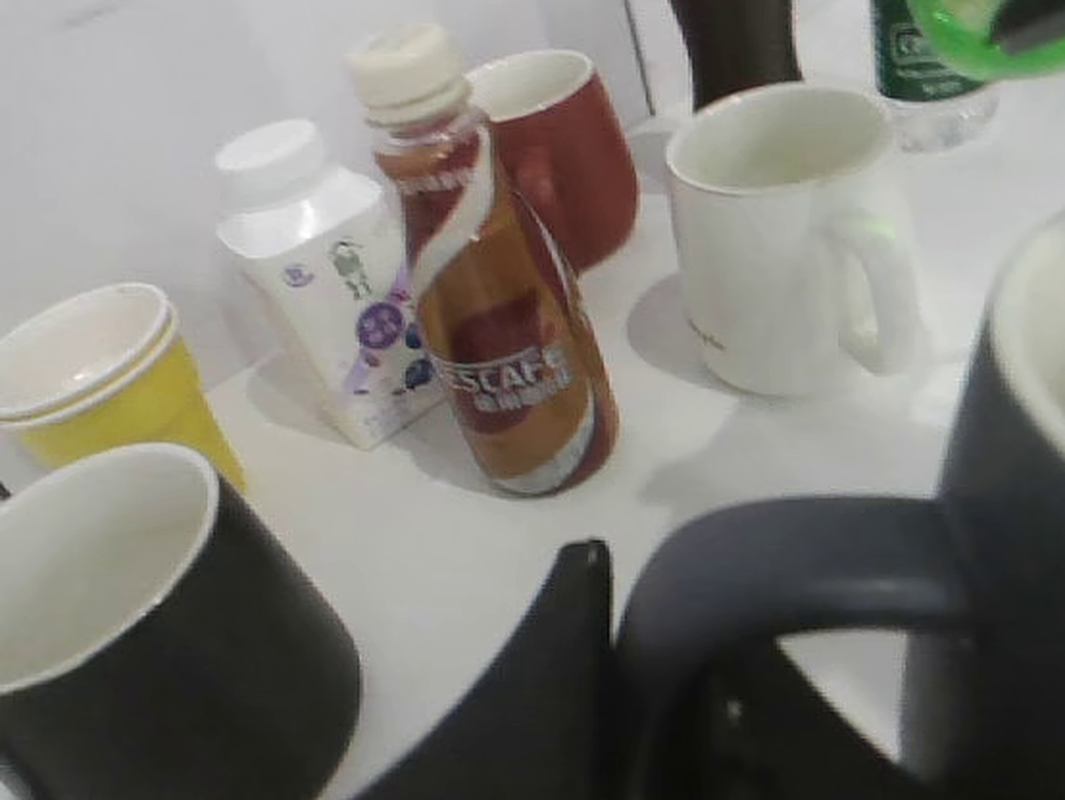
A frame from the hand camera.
How far is the cola bottle @ (731, 8) from me, looking through this camera in centimetres? Just the number.

42.7

How far is the white carton @ (318, 277) from me, looking through this camera in centimetres? Just the number.

35.3

How far is the red mug @ (560, 143) from me, looking through this camera in centimetres? Just the number.

43.1

How far is the white mug @ (789, 239) from me, looking through this camera in centimetres? Just the number.

31.6

how wide would u say the white mug @ (789, 239) is
(Unit: centimetres) Just the number.

8.5

Next, the distance between the white mug @ (789, 239) and the white carton @ (318, 277). (Unit: centimetres) Just the number.

17.3

